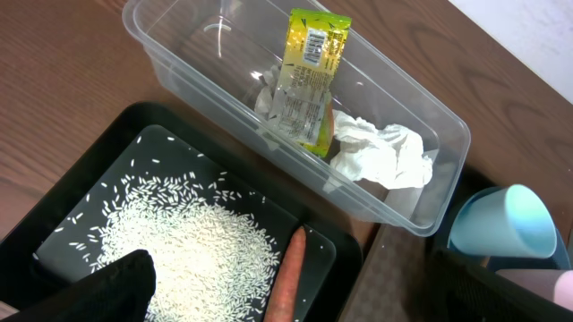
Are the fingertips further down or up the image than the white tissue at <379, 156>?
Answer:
Down
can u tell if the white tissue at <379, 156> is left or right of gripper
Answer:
Right
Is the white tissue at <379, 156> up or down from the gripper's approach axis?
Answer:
Down
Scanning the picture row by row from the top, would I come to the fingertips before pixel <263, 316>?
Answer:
Yes
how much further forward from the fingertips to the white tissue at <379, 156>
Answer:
20.5 centimeters
